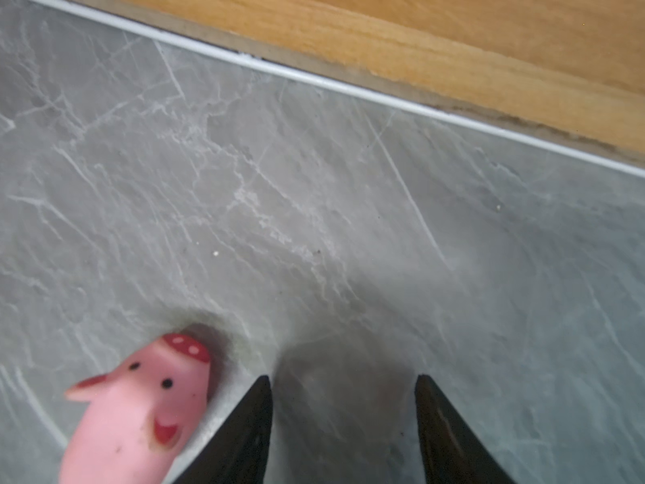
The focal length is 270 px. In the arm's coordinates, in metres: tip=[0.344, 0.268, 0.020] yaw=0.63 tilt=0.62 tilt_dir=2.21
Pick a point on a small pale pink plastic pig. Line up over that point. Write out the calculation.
Small pale pink plastic pig: at (147, 400)
Going straight down, the gripper lands at: (340, 380)
Gap right in the picture ≈ -0.058 m
Gap up in the picture ≈ 0.002 m
Picture right, in the arm's axes = (cos(yaw), sin(yaw)) = (cos(0.63), sin(0.63)) = (0.808, 0.589)
Picture up, in the arm's axes = (-sin(yaw), cos(yaw)) = (-0.589, 0.808)
Move = gap right · picture right + gap up · picture up = -0.058 · (0.808, 0.589) + 0.002 · (-0.589, 0.808) = (-0.048, -0.033) m
Target = tip + move = (0.344, 0.268) + (-0.048, -0.033) = (0.296, 0.235) m
Distance to move = √((-0.048)² + (-0.033)²) = 0.058 m
Lined up already (within 0.02 m)? 0.058 ≥ 0.02, so no
